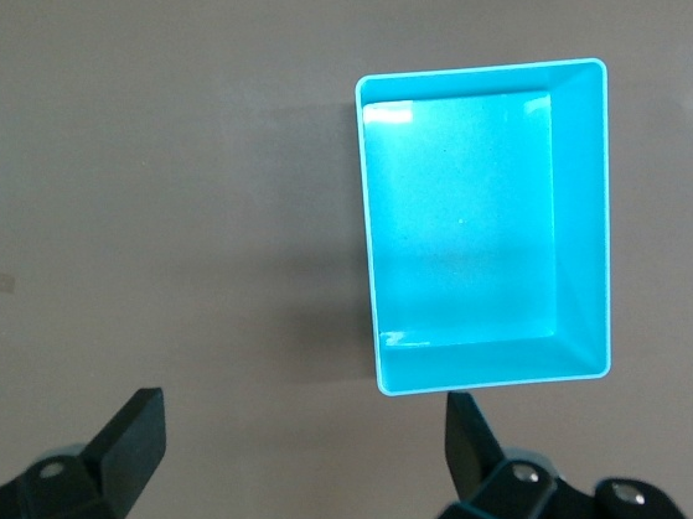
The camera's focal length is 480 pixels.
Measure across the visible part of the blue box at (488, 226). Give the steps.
Real span ≈ 25.5 cm
Edges: (367, 236), (608, 218)
Span in the image = √((608 - 367)² + (236 - 218)²) = 242 px
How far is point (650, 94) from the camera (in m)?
0.556
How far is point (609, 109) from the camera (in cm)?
55.8
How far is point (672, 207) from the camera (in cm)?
56.9
